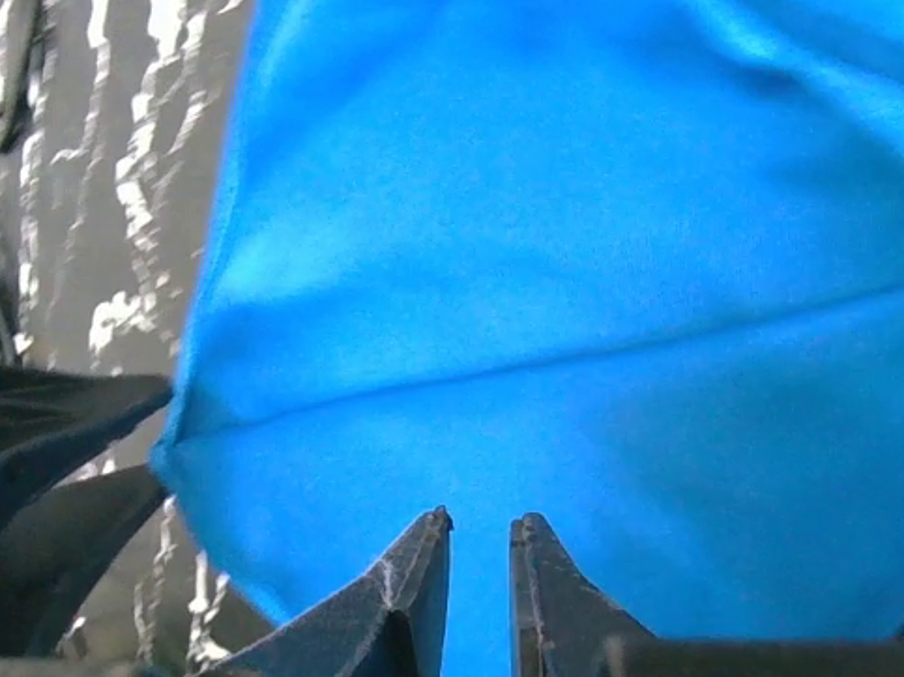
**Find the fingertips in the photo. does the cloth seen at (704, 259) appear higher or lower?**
Higher.

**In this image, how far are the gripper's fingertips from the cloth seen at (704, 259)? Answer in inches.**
3.0 inches.

